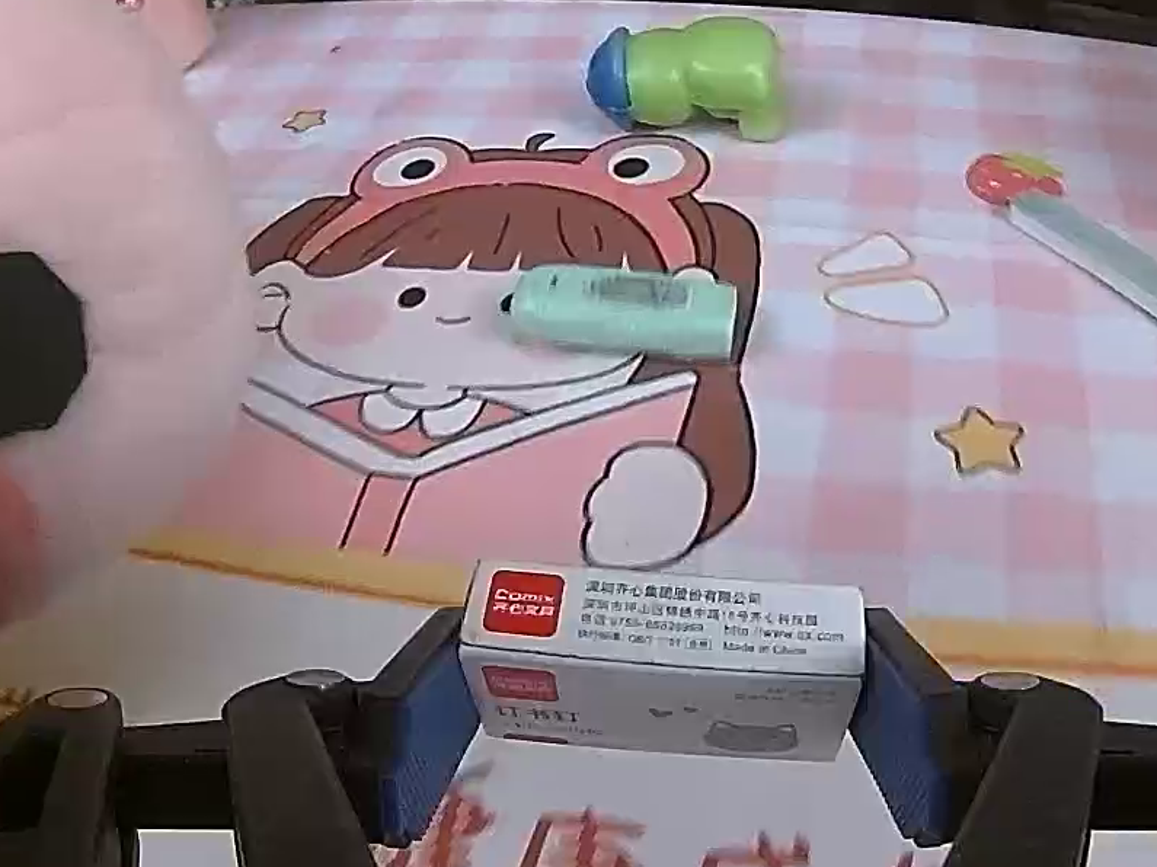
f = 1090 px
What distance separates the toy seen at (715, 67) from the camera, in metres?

0.41 m.

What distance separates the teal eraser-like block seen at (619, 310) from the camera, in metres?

0.34 m.

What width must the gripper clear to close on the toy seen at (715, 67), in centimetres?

4 cm.

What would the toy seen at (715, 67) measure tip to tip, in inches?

3 in.

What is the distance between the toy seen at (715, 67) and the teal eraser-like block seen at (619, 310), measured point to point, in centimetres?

13 cm.

